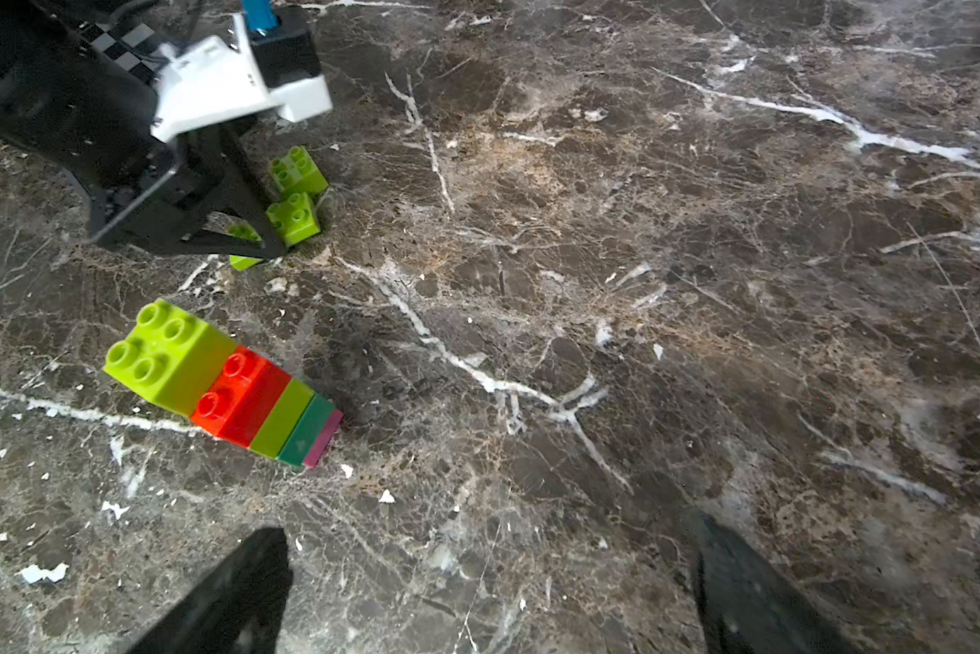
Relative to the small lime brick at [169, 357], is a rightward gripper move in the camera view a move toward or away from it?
Away from.

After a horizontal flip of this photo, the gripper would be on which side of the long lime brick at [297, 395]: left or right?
Left.

